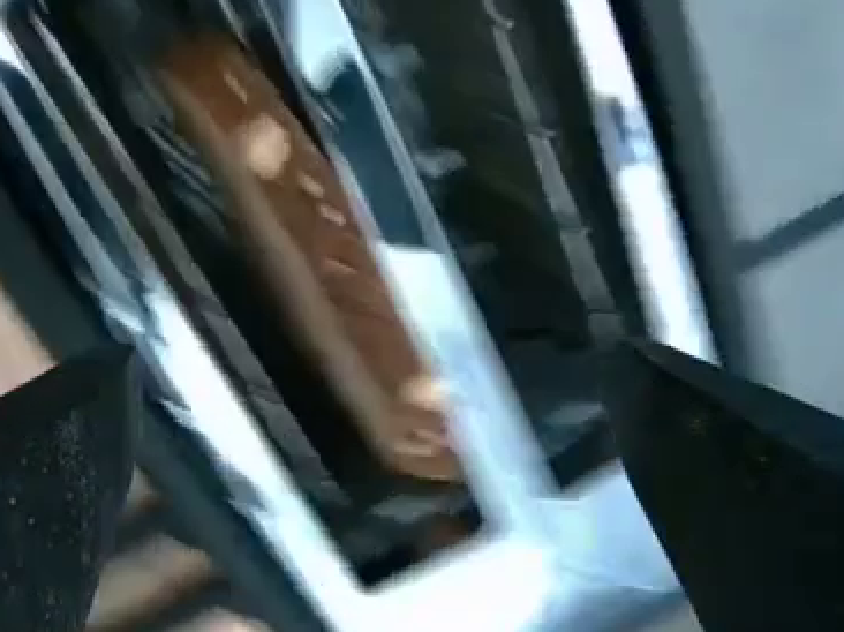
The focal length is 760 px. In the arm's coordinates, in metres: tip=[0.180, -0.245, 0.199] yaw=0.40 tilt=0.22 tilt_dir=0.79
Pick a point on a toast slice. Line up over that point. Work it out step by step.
Toast slice: at (300, 261)
Where the gripper would land: (337, 281)
Offset right in the picture: about -0.007 m
Offset up in the picture: about 0.005 m
Picture right, in the arm's axes = (cos(yaw), sin(yaw)) = (cos(0.40), sin(0.40)) = (0.921, 0.389)
Picture up, in the arm's axes = (-sin(yaw), cos(yaw)) = (-0.389, 0.921)
Move = offset right * picture right + offset up * picture up = -0.007 * (0.921, 0.389) + 0.005 * (-0.389, 0.921) = (-0.008, 0.002) m
New position = tip + move = (0.180, -0.245) + (-0.008, 0.002) = (0.172, -0.243) m
Length of the move = sqrt((-0.008)^2 + 0.002^2) = 0.008 m
Lined up before moving (within 0.02 m)? 0.008 < 0.02, so yes
